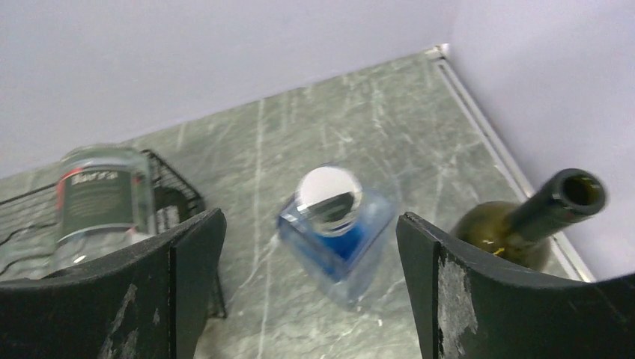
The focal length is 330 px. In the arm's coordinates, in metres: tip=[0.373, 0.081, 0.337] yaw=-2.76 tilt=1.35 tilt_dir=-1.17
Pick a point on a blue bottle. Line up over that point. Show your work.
Blue bottle: at (336, 216)
Where the gripper would land: (321, 248)
Error right in the image ≈ 0.011 m
Error up in the image ≈ 0.009 m
Image right, in the arm's axes = (cos(yaw), sin(yaw)) = (cos(-2.76), sin(-2.76)) = (-0.928, -0.372)
Image up, in the arm's axes = (-sin(yaw), cos(yaw)) = (0.372, -0.928)
Move = error right × image right + error up × image up = 0.011 × (-0.928, -0.372) + 0.009 × (0.372, -0.928) = (-0.007, -0.012) m
Target = tip + move = (0.373, 0.081) + (-0.007, -0.012) = (0.366, 0.069) m
Distance to move = √((-0.007)² + (-0.012)²) = 0.014 m
Already lined up (within 0.02 m)? 0.014 < 0.02, so yes
